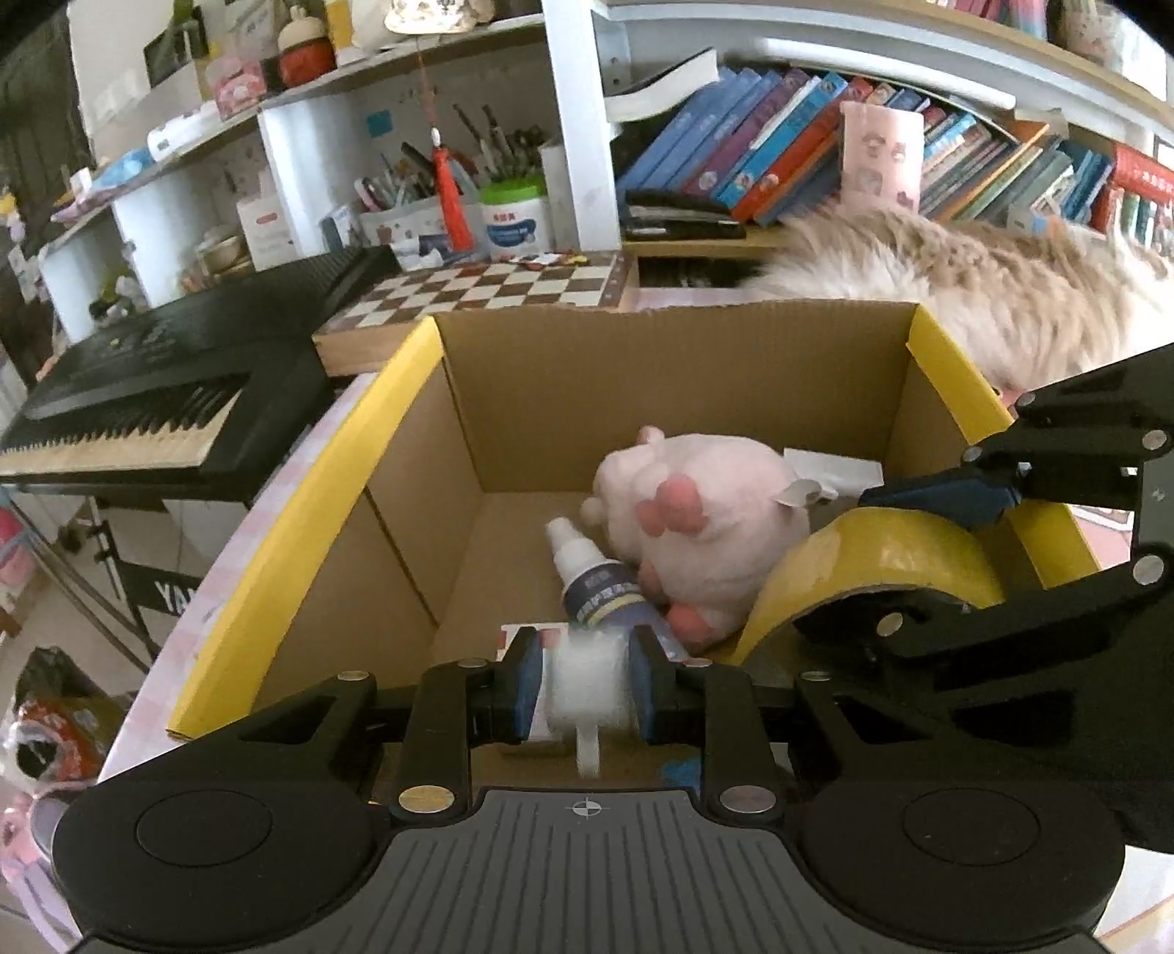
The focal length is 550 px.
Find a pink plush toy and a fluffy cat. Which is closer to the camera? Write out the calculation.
Pink plush toy: at (706, 511), depth ≈ 18.7 cm
Fluffy cat: at (1041, 310), depth ≈ 29.2 cm
Comparison: 18.7 < 29.2
Closer: pink plush toy
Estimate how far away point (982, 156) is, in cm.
40.2
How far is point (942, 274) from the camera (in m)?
0.320
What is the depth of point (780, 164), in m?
0.477
